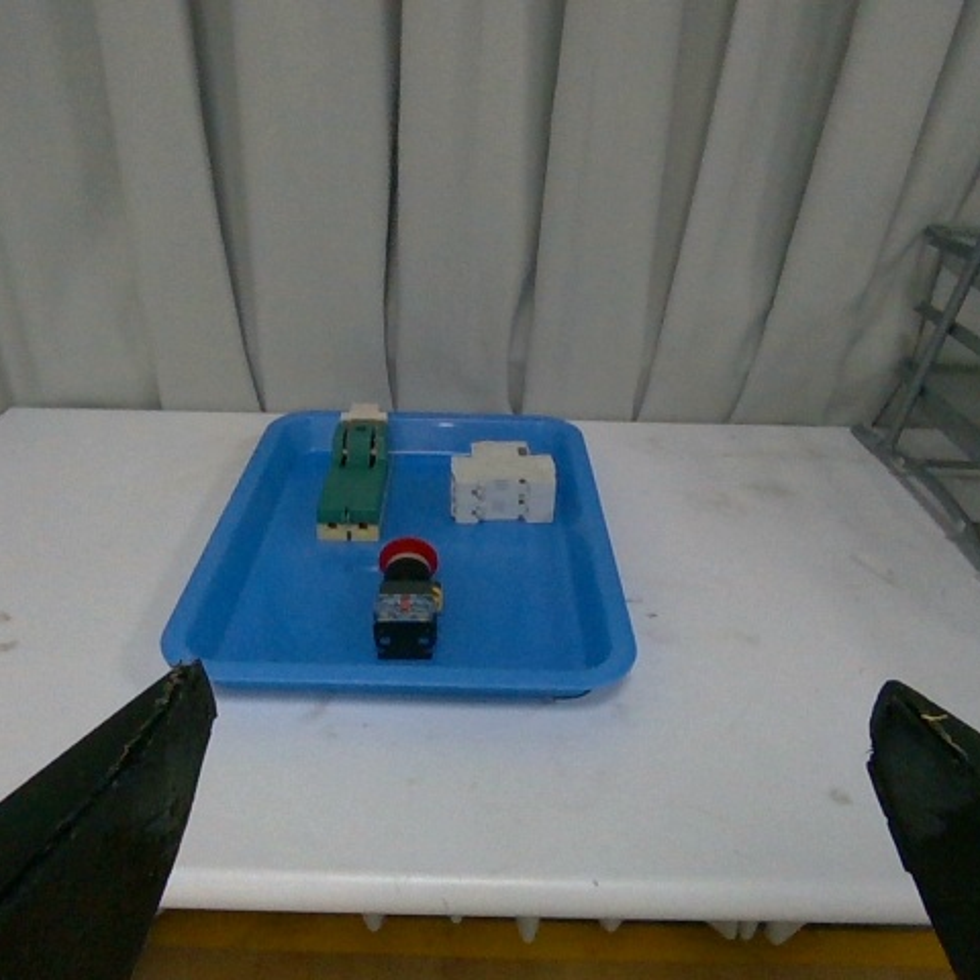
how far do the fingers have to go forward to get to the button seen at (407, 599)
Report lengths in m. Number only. 0.31
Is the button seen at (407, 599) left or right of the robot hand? left
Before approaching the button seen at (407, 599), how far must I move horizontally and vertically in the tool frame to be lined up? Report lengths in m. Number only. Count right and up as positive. -0.03, -0.22
